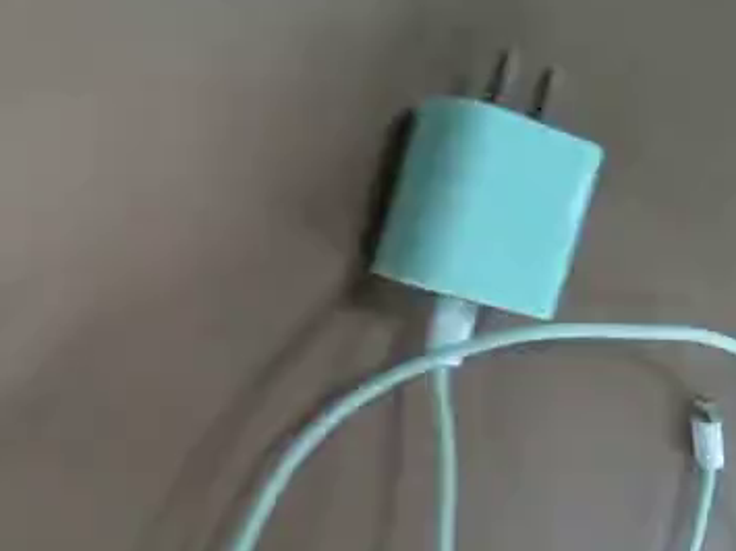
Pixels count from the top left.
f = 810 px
How far into the scene is pixel <498, 274>, counting from the camera in mm?

Approx. 186 millimeters.

How much farther away does pixel <583, 419> sit than pixel <202, 114> in mm?

Approx. 61 millimeters.

Distance, pixel <231, 1> to the charger at <488, 208> in mm?

Approx. 71 millimeters.

How far away does the charger at <488, 208> sit from the point where this was shot in mm?

Approx. 182 millimeters.

